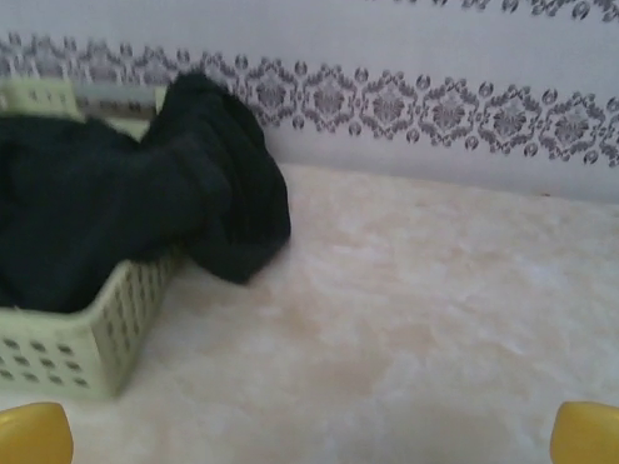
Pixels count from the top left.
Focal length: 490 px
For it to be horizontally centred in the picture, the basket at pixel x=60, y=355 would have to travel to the right.
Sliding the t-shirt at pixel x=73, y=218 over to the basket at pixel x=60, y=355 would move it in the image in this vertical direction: down.
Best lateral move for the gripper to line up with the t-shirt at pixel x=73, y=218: left.
